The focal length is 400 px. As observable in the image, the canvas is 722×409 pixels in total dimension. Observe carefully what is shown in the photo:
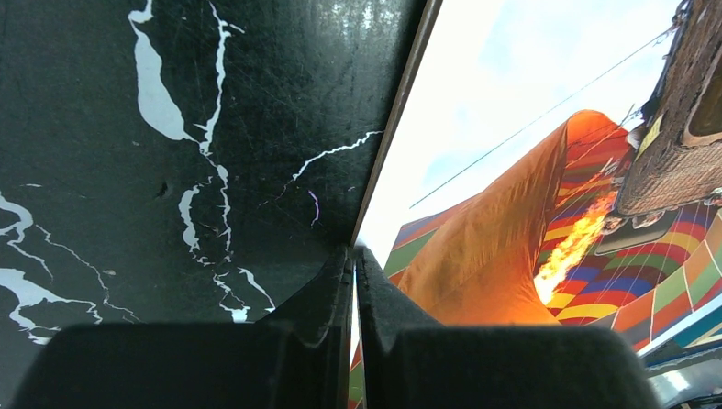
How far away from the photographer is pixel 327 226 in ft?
0.447

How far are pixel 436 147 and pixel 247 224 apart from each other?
0.063 m

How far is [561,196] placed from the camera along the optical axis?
0.155m

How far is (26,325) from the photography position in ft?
0.427

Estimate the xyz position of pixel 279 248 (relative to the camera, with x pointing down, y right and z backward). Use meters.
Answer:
(0.015, -0.028, -0.138)

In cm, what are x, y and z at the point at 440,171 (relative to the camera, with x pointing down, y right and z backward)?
(-1.1, 2.5, -12.6)

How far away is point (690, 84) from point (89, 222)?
191 millimetres

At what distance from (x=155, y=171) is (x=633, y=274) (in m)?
0.255

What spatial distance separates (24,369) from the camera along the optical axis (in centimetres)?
14.6

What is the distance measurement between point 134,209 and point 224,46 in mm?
54

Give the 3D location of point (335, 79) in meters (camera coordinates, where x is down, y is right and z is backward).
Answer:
(-0.031, -0.006, -0.099)

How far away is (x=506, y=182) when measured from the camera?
0.457 ft

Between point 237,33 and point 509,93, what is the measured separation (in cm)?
7.4

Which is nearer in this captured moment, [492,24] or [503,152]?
[492,24]

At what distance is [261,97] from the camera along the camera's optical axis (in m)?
0.097

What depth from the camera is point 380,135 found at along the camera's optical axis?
0.115 metres

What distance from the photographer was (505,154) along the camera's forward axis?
0.129m

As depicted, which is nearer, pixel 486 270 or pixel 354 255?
pixel 354 255

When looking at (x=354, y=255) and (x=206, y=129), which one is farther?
(x=354, y=255)

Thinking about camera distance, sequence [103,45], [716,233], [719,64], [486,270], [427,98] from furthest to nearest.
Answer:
1. [716,233]
2. [486,270]
3. [719,64]
4. [427,98]
5. [103,45]

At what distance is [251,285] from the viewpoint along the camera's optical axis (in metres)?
0.148

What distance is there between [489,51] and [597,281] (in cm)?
17.9

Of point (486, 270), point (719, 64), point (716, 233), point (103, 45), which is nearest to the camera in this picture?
point (103, 45)
